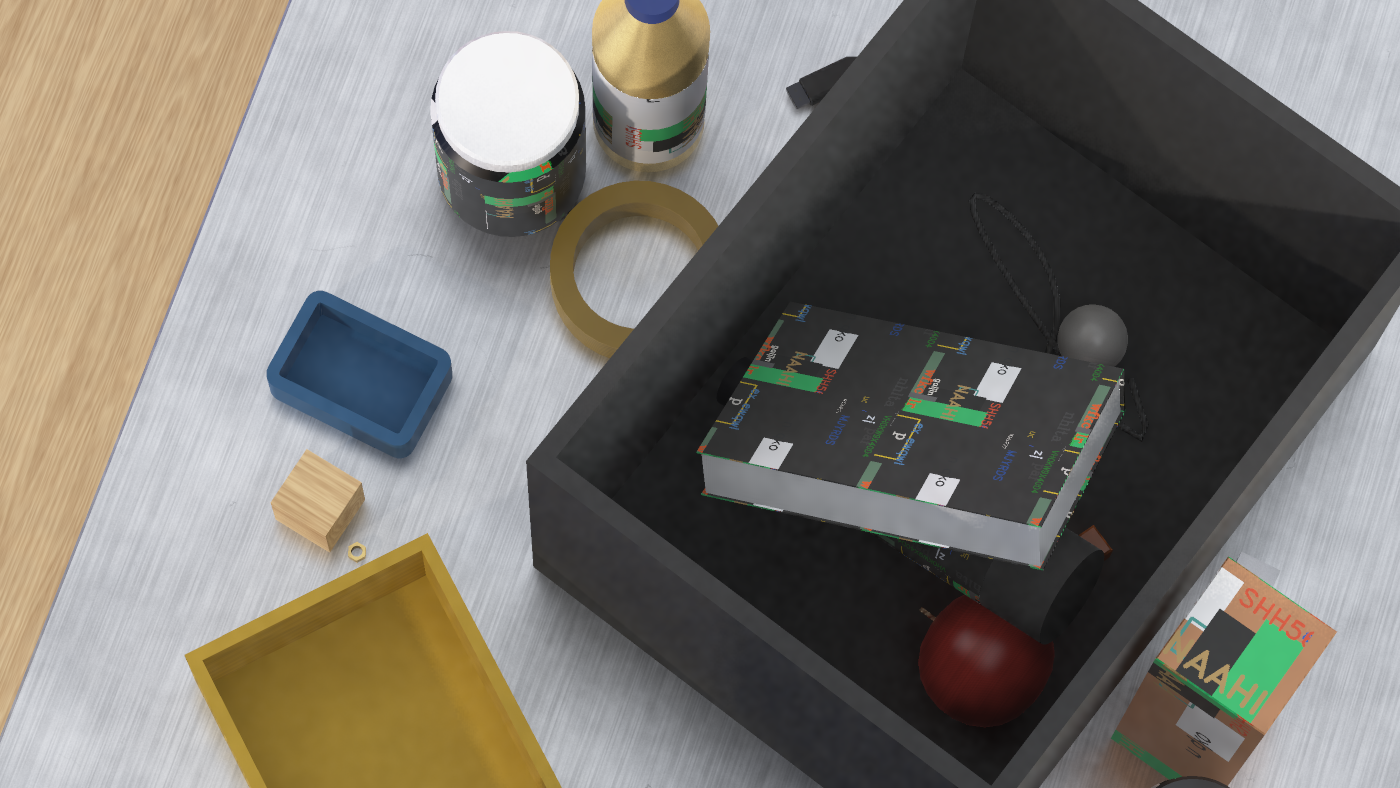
What distance is the box at 1222,678 from the camera at? Report lengths in meters. Number only.
=> 2.13
Give the depth of the tray at 359,374 relative to the camera. Report lengths in meters. Number only.
=> 2.37
How far is the block at 318,500 from where the picture was taken? Report lengths in meters. Number only.
=> 2.31
